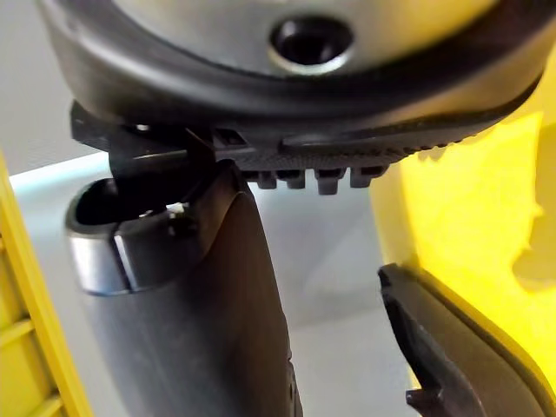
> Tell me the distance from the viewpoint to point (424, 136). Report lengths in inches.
Close to 2.6 in.
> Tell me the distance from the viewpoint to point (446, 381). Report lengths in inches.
Close to 4.2 in.
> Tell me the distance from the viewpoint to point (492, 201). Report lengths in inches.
Close to 4.9 in.
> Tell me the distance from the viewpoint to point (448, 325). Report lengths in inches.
Close to 4.3 in.
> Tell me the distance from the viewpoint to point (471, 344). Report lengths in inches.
Close to 4.1 in.
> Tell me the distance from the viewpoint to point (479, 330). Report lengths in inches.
Close to 5.2 in.
